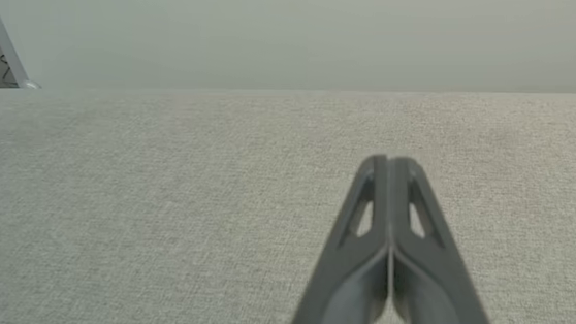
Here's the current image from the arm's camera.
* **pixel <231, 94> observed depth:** 48.6 centimeters
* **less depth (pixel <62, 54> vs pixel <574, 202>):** Pixel <574, 202>
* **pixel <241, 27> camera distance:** 70.5 centimeters
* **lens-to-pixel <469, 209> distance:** 29.3 centimeters
